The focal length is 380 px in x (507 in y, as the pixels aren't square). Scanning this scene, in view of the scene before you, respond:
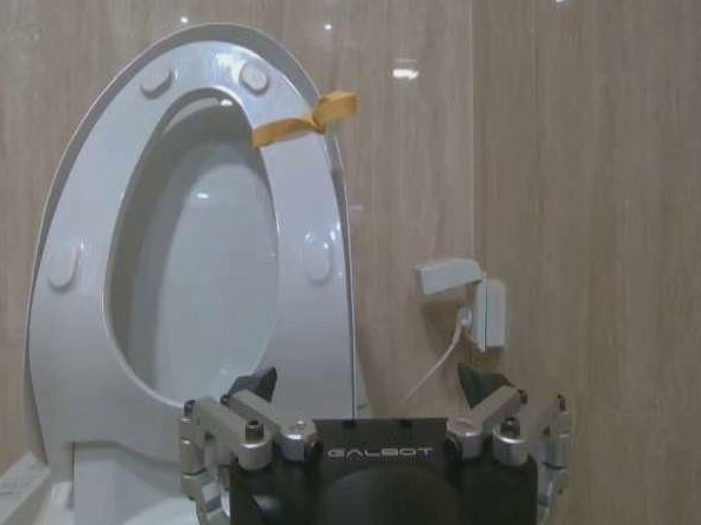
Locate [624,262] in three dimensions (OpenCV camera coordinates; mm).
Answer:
(283, 0, 385)

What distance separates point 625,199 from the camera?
38.6 cm

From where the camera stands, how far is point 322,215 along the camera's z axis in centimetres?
47.1

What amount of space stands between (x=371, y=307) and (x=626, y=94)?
1.607 feet

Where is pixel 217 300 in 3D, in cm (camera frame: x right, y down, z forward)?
(-17.9, 3.7, 51.7)

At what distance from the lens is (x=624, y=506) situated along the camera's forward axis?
0.373m

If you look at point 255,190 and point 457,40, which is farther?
point 457,40

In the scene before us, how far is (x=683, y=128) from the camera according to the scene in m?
0.322

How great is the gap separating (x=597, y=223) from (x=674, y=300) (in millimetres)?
118

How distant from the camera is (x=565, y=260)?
0.487m

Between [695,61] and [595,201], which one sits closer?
[695,61]

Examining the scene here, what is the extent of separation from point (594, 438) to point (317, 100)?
18.30 inches

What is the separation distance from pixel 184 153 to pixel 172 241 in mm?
95

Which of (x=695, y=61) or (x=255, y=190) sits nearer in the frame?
(x=695, y=61)

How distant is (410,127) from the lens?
78.5 cm

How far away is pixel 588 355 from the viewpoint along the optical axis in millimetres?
434

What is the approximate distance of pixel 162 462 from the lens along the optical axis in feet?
1.567

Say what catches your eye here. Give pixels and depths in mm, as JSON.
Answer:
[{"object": "raised lid", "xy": [204, 280], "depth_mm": 520}]
